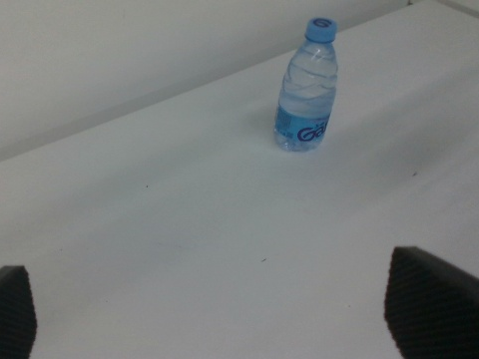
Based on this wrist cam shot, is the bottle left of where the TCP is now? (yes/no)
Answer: No.
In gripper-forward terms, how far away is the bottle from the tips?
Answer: 16.4 inches.
